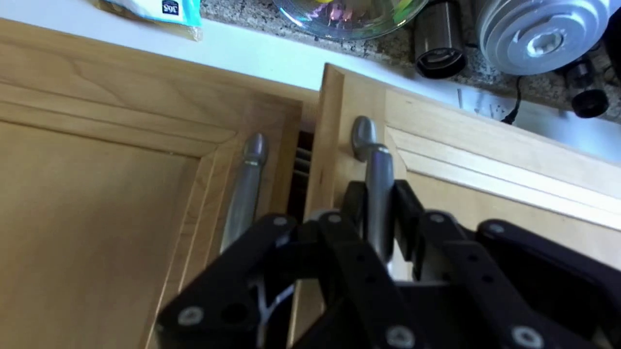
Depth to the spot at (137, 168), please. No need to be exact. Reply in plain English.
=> Along the camera's viewing axis, the spot at (137, 168) is 0.21 meters out.
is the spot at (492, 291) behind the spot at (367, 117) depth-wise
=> no
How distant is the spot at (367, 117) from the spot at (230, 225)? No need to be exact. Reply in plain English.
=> The spot at (230, 225) and the spot at (367, 117) are 0.09 meters apart.
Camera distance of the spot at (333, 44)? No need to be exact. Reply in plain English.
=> In camera coordinates, the spot at (333, 44) has a depth of 0.71 meters.
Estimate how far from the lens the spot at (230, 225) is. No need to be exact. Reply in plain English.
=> The camera is separated from the spot at (230, 225) by 0.17 meters.
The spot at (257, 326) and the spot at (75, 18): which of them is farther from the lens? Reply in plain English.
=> Between the spot at (257, 326) and the spot at (75, 18), the object deeper in the scene is the spot at (75, 18).
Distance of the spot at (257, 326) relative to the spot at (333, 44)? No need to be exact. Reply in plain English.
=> Straight-line distance, the spot at (333, 44) to the spot at (257, 326): 0.69 meters.
